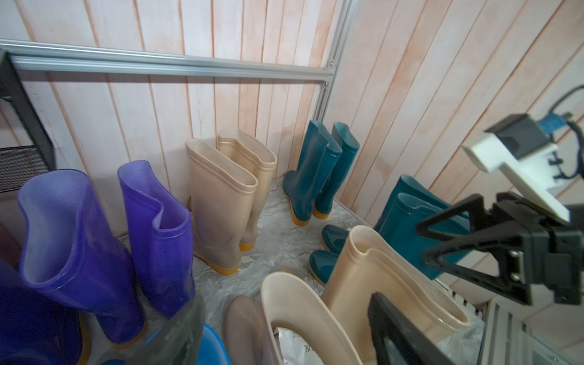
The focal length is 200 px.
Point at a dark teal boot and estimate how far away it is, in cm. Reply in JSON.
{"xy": [321, 151], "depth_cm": 50.7}
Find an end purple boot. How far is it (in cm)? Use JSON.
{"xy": [159, 218], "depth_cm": 24.5}
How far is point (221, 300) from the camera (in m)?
0.43
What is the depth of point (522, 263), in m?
0.18
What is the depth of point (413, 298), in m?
0.24
